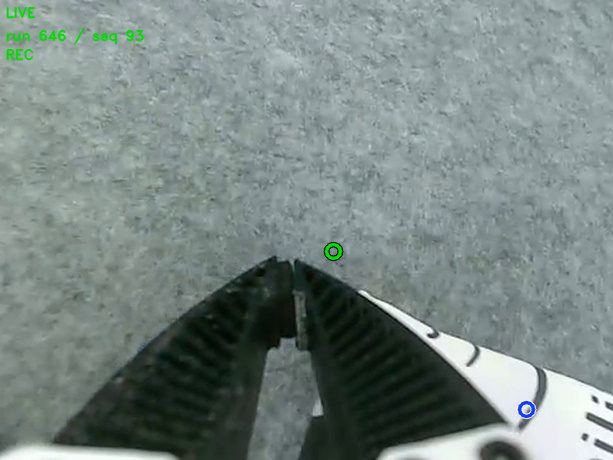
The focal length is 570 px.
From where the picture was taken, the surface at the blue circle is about 168mm away.
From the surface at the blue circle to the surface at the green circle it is 77mm.
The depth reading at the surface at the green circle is 198mm.
